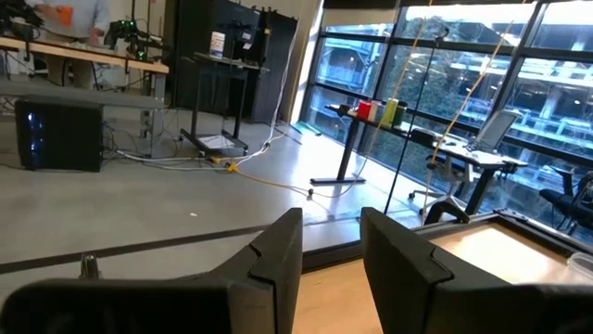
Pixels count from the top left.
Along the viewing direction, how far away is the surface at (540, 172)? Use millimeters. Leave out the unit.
2701
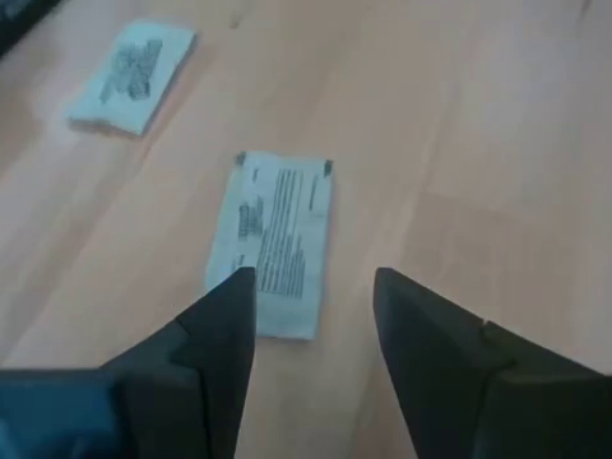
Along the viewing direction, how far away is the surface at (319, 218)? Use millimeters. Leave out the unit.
131
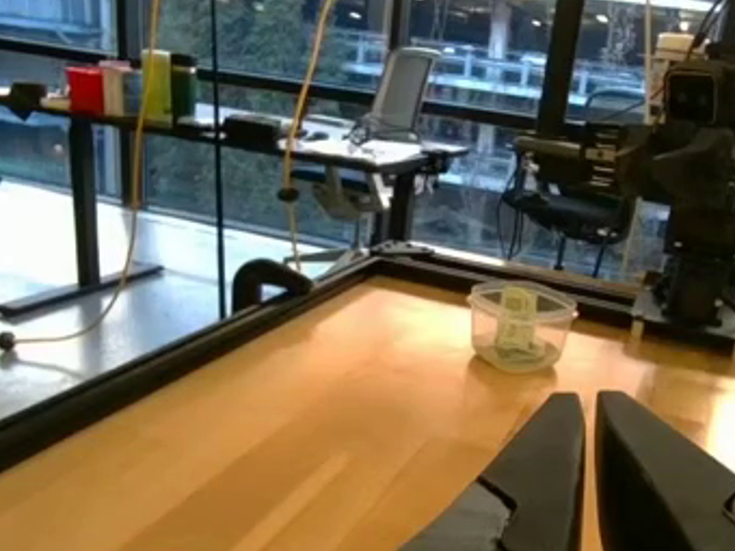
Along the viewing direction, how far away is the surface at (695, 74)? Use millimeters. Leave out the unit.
558
